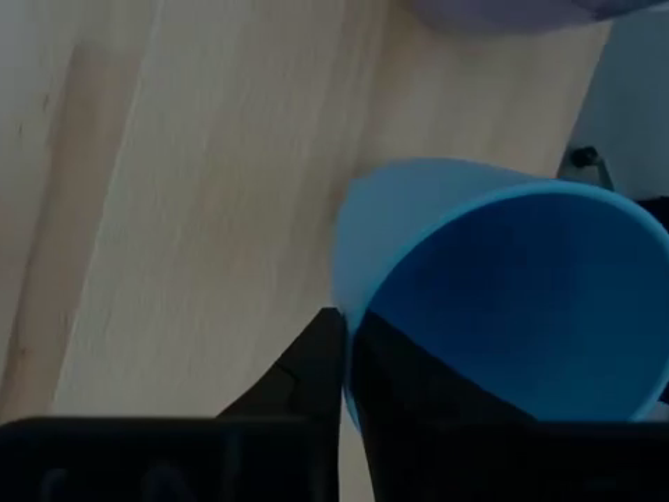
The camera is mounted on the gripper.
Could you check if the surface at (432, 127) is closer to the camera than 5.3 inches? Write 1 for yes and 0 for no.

0

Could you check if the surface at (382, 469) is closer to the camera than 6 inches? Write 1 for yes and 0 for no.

1

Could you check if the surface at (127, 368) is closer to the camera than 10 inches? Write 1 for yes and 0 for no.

1

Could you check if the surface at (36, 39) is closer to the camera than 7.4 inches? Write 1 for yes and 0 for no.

0

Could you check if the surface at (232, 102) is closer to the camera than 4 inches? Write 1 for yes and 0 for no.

0

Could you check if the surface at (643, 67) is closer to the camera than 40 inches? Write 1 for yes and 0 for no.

0

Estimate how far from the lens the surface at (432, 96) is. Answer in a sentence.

I'd say 8.3 inches.

